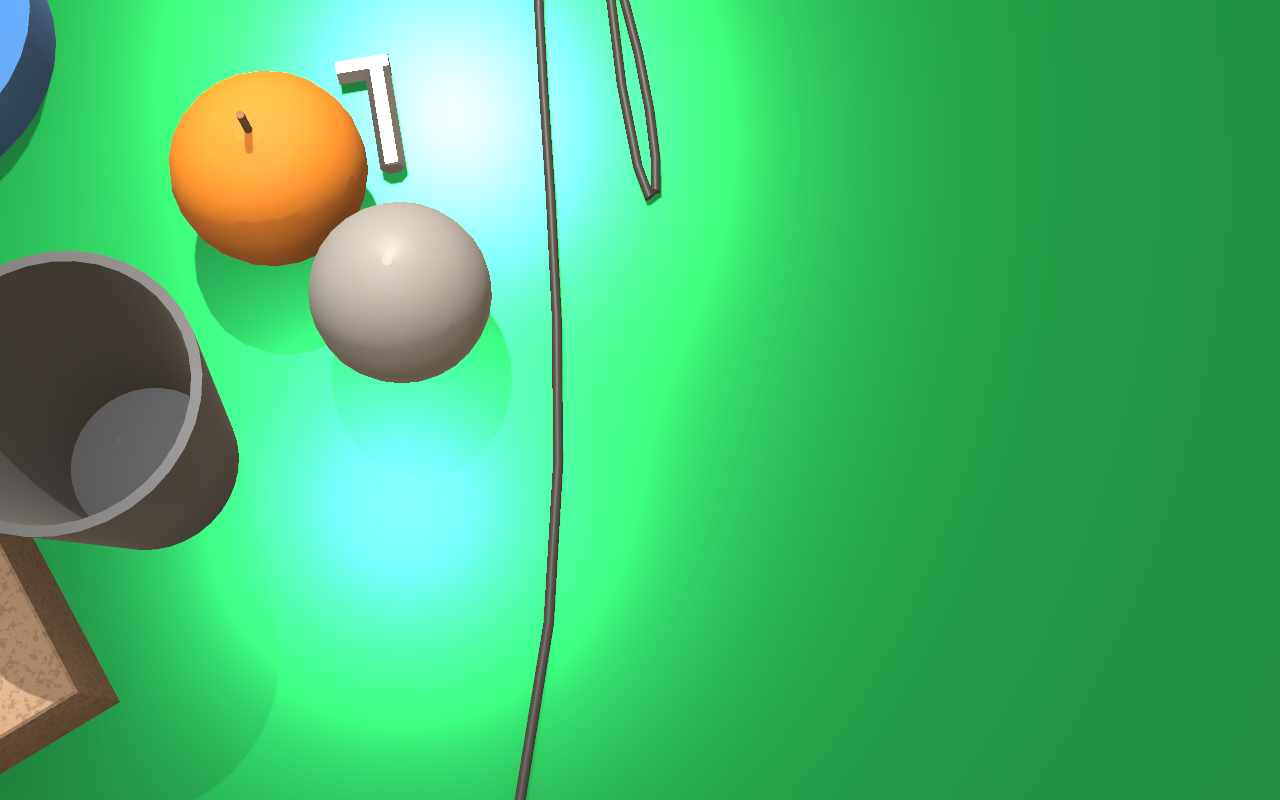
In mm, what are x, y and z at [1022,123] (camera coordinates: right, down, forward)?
(133, -96, 517)

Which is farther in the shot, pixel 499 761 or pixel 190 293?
pixel 190 293

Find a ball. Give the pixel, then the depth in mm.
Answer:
(400, 292), 440 mm

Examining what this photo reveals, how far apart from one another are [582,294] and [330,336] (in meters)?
0.089

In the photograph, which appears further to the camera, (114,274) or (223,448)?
(223,448)

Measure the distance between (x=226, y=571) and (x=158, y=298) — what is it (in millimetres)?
106

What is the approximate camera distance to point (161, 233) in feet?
1.649

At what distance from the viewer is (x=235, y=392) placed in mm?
488

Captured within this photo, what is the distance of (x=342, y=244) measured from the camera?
44.7cm

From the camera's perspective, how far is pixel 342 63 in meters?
0.512

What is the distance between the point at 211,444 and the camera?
1.392 ft

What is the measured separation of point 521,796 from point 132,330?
0.182 m

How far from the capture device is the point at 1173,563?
0.476 meters

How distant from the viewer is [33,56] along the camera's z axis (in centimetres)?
50.2

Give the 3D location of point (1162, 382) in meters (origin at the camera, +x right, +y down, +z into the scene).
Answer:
(0.173, -0.006, 0.492)

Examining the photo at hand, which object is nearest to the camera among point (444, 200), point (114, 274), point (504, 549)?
point (114, 274)

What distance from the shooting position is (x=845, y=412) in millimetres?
488

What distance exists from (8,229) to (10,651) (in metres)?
0.154
